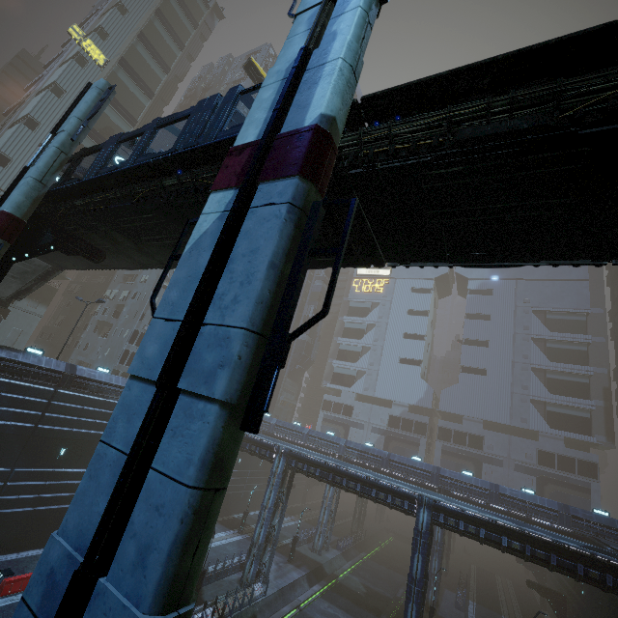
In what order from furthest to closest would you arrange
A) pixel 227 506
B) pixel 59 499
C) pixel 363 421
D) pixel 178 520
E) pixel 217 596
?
pixel 363 421 → pixel 227 506 → pixel 59 499 → pixel 217 596 → pixel 178 520

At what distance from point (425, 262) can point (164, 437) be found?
8429 millimetres

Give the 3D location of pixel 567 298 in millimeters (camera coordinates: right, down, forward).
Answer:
(50835, -1995, 60812)

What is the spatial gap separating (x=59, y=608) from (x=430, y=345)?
3156 inches

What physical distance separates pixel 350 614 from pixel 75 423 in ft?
103

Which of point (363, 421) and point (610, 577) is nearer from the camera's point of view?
point (610, 577)

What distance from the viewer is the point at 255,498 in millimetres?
49000

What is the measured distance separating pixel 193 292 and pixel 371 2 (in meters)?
7.24

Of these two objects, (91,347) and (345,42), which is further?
(91,347)

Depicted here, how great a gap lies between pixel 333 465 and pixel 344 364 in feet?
157

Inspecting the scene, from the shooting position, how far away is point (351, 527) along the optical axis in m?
54.9

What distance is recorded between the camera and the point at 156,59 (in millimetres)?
47906

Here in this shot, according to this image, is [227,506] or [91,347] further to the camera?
[91,347]

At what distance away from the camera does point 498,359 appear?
202 feet

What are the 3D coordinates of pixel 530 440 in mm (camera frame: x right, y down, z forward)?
(38863, 23114, 54188)

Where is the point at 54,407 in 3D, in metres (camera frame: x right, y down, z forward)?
(-20.66, 8.04, 25.09)

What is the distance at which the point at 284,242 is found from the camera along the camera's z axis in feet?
14.4

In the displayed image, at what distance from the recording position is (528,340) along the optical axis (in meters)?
60.7

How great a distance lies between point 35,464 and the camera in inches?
961

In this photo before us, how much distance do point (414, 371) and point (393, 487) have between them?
142 feet

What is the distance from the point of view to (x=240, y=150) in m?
5.81

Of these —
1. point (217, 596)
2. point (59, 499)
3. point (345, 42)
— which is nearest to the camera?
point (345, 42)

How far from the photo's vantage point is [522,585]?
5009 cm
